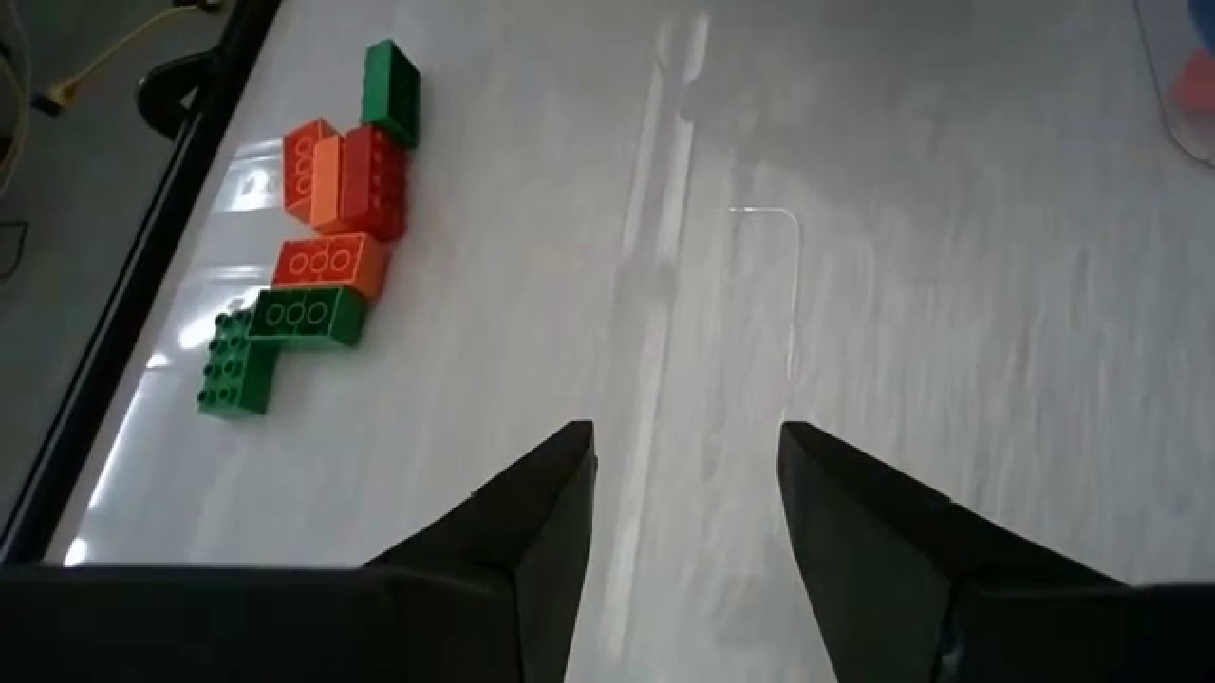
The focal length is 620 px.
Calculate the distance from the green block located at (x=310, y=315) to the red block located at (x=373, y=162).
3.8 inches

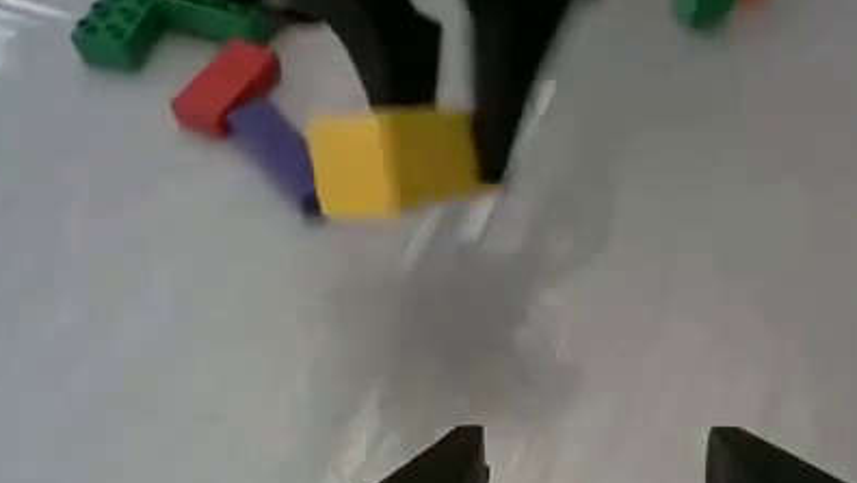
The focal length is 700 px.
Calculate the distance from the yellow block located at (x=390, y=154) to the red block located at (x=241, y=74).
9.3 inches

